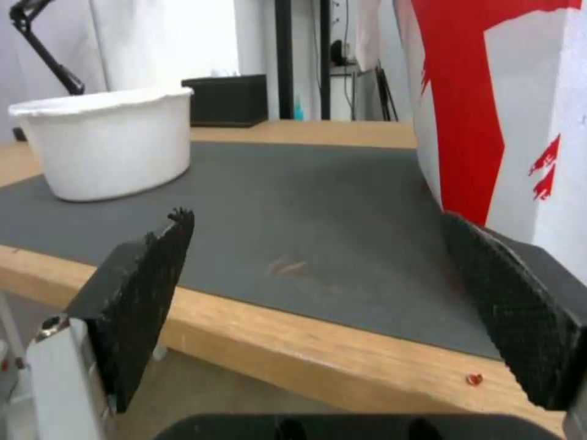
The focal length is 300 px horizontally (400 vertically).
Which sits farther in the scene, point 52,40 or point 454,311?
point 52,40

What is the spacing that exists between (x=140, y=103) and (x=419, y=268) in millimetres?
344

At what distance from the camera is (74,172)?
0.373 metres

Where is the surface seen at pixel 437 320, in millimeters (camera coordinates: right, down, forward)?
(98, 53, 203)

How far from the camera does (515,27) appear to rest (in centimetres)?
14.5

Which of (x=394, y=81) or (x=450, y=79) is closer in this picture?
(x=450, y=79)

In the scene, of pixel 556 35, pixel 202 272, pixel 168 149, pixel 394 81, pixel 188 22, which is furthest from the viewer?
pixel 394 81

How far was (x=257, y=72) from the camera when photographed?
0.974 metres

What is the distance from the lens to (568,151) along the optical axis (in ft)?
0.471

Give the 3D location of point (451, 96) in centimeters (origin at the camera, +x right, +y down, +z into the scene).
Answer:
(9.7, -5.6, 18.3)

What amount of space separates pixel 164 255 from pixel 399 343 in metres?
0.152

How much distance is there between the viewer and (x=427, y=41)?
0.646ft

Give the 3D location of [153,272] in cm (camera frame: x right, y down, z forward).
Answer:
(-4.4, 1.3, 9.2)

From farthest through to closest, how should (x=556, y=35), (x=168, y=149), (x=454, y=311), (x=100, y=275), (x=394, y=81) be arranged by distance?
1. (x=394, y=81)
2. (x=168, y=149)
3. (x=454, y=311)
4. (x=556, y=35)
5. (x=100, y=275)

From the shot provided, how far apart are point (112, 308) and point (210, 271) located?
19.0cm

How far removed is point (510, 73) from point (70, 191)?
0.471m

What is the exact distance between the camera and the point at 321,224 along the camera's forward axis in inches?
12.47

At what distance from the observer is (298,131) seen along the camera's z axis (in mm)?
709

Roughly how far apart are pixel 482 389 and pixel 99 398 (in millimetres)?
180

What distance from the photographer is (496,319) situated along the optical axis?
0.301 ft

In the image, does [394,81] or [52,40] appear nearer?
[52,40]

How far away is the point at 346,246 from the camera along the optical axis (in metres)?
0.279
